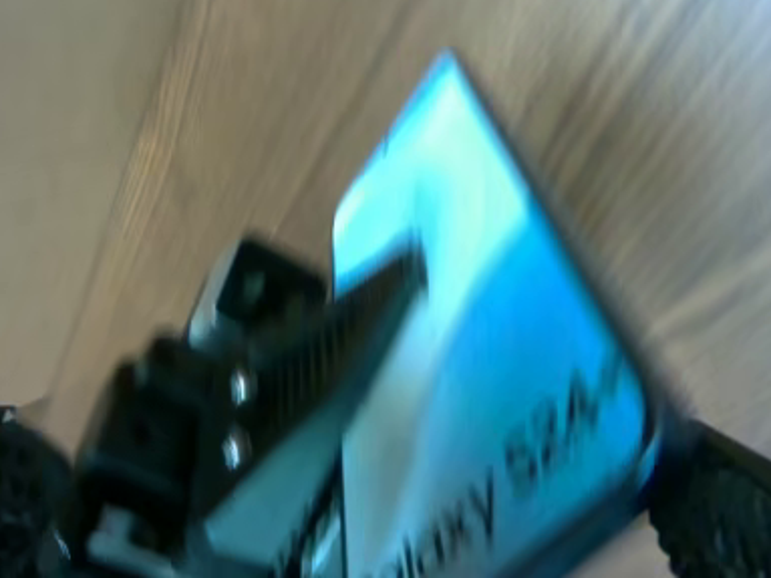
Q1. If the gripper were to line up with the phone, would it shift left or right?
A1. Right

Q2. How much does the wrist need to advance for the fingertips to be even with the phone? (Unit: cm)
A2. 0.8 centimetres

